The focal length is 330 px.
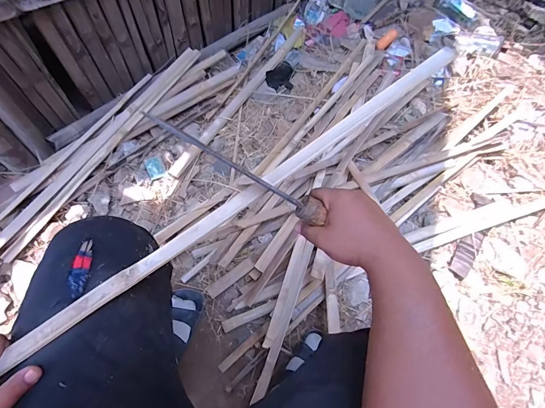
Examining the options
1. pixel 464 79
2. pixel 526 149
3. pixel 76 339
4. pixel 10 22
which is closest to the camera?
pixel 76 339

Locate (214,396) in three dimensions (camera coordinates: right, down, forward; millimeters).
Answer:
(-129, 421, 701)

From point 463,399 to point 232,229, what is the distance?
569mm

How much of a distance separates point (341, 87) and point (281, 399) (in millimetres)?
946

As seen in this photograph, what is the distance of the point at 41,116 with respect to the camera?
804mm

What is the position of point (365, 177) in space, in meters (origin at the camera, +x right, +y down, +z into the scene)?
(0.234, -0.069, 0.867)

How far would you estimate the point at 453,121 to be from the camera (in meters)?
1.072

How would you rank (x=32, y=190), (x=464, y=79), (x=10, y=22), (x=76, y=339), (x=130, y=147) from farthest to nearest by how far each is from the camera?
(x=464, y=79)
(x=130, y=147)
(x=32, y=190)
(x=10, y=22)
(x=76, y=339)

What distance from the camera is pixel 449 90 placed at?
1.158m

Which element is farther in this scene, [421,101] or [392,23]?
[392,23]

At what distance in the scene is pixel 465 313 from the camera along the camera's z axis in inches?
31.60

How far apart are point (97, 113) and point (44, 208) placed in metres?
0.299

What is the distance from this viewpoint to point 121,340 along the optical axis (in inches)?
14.39

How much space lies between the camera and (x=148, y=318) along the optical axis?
0.389m

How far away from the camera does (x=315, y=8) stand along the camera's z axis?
1.302 metres

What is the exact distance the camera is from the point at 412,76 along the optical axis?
1.137m

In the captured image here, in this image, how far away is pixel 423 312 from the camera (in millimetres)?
305

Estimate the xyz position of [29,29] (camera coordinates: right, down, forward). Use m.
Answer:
(-0.590, -0.424, 0.734)

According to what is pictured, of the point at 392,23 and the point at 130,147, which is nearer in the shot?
the point at 130,147

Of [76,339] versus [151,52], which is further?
[151,52]

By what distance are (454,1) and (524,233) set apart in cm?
97.9

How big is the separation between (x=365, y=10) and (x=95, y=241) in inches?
52.58

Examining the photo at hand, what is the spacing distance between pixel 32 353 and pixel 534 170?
123.0 centimetres
